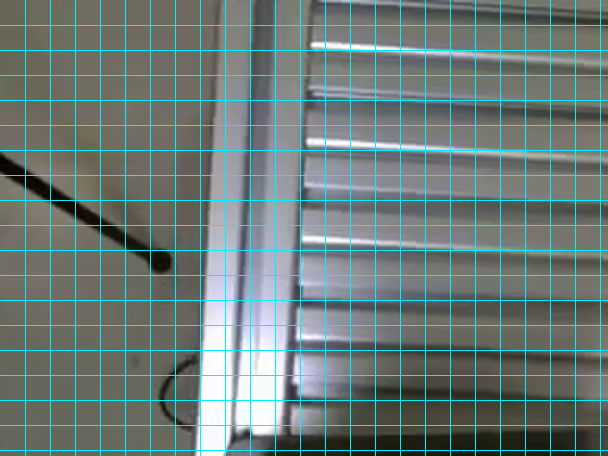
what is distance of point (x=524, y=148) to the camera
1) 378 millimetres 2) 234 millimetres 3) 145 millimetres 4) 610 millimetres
1) 378 millimetres
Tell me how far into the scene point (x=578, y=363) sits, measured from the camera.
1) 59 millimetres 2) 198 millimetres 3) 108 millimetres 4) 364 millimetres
4) 364 millimetres
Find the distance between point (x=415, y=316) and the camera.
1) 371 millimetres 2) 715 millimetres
1) 371 millimetres
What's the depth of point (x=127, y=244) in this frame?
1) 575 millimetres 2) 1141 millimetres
2) 1141 millimetres
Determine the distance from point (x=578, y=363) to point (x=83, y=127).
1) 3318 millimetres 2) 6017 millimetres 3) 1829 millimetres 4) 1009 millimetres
4) 1009 millimetres
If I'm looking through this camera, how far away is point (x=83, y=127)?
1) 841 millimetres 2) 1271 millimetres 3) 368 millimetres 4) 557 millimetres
2) 1271 millimetres
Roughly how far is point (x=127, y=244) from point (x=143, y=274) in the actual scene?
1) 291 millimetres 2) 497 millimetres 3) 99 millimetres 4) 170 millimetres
3) 99 millimetres
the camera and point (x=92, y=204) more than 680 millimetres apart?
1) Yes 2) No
1) Yes
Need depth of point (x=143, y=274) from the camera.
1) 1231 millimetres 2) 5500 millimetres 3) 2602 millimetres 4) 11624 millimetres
1) 1231 millimetres
